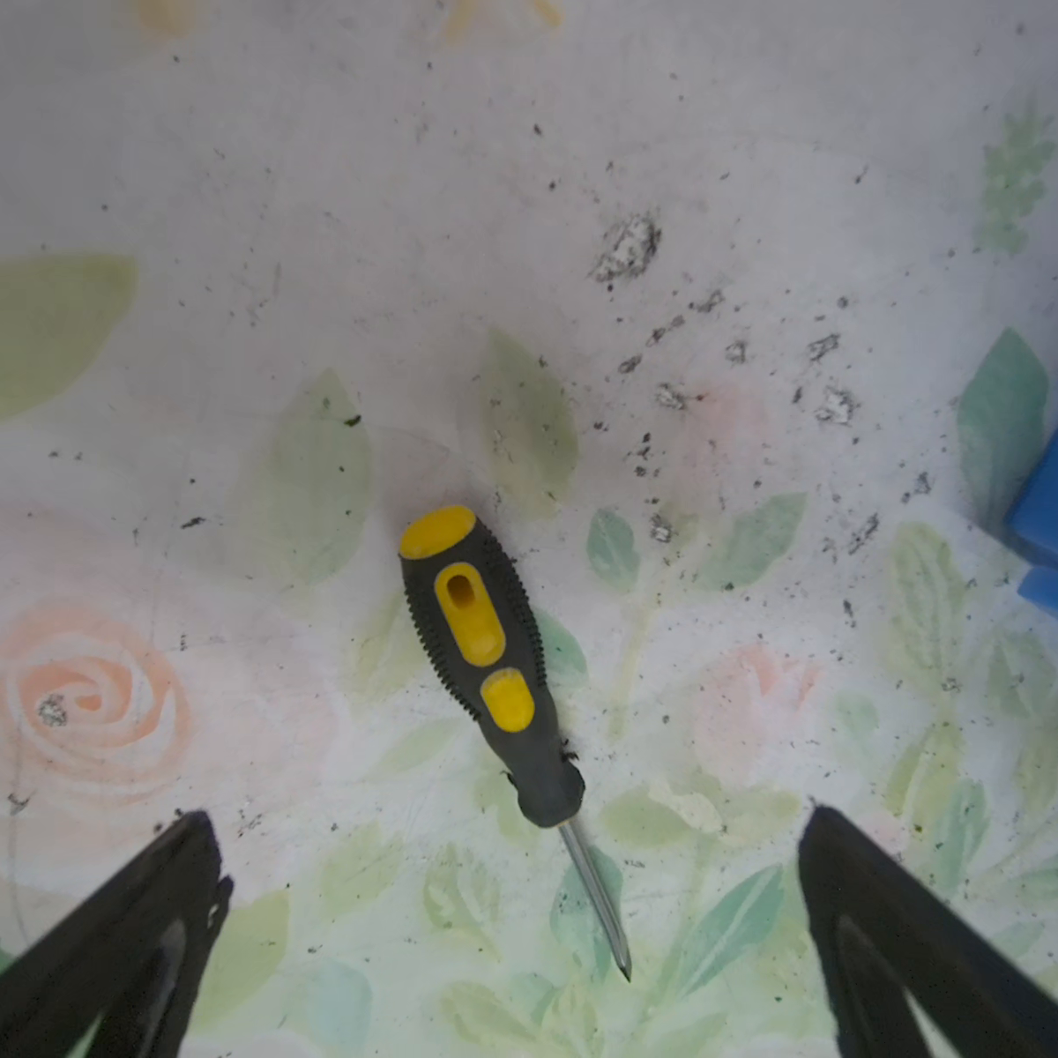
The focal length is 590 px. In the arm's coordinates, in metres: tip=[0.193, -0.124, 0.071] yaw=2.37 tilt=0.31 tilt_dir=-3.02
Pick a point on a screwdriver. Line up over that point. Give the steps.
Screwdriver: pixel (466, 597)
Where the gripper would land: (474, 709)
Offset right in the image ≈ -0.002 m
Offset up in the image ≈ 0.026 m
Image right, in the arm's axes = (cos(yaw), sin(yaw)) = (cos(2.37), sin(2.37)) = (-0.717, 0.697)
Image up, in the arm's axes = (-sin(yaw), cos(yaw)) = (-0.697, -0.717)
Move = offset right × image right + offset up × image up = -0.002 × (-0.717, 0.697) + 0.026 × (-0.697, -0.717) = (-0.017, -0.020) m
Goal = tip + move = (0.193, -0.124) + (-0.017, -0.020) = (0.176, -0.144) m
Distance to move = √((-0.017)² + (-0.020)²) = 0.026 m
Already lined up (within 0.02 m)? 0.026 ≥ 0.02, so no
